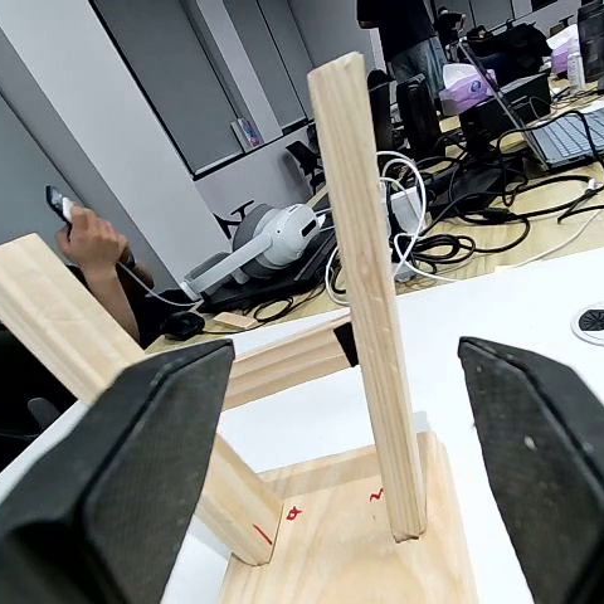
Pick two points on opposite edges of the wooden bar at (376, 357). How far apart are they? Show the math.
Actual size ≈ 21.1 cm
Edge pixels: (334, 61), (402, 540)
Size in the image = √((402 − 334)² + (540 − 61)²) = 484 px
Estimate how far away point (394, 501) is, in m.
0.189
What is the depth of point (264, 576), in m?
0.212
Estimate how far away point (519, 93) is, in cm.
95.3
